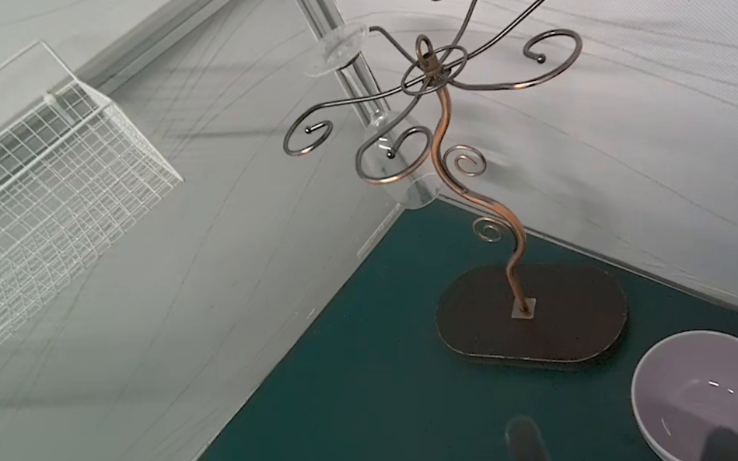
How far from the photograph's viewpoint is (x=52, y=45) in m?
0.533

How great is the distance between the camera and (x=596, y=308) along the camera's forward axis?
0.552 m

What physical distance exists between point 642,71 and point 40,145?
21.82 inches

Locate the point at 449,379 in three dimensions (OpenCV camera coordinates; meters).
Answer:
(0.096, 0.160, 0.602)

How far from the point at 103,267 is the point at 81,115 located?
164 millimetres

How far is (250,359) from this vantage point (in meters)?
0.758

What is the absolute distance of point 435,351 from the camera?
634mm

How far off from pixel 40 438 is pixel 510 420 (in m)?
0.529

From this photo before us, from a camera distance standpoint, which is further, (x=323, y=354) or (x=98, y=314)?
(x=323, y=354)

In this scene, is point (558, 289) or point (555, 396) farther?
point (558, 289)

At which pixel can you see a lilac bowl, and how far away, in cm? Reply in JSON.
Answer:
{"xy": [711, 403], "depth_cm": 44.6}

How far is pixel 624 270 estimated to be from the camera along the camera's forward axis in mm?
588

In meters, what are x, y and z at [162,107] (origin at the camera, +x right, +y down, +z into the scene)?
(-0.228, -0.129, 0.604)

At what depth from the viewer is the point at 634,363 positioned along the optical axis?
516mm

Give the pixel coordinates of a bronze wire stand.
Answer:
(532,321)

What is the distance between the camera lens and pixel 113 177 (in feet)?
1.845

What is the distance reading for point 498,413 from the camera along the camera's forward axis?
21.62 inches

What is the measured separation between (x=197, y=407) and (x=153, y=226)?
25.3 cm

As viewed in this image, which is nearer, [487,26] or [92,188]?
[487,26]
